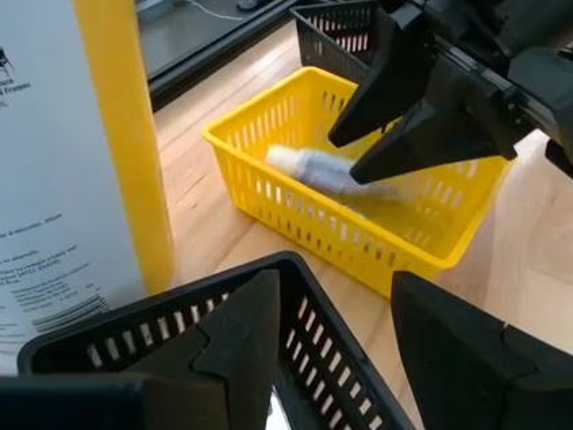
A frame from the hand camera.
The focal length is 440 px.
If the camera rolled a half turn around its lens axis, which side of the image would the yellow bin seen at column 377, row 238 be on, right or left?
Left
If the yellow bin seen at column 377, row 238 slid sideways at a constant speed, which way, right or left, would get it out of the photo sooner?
Right
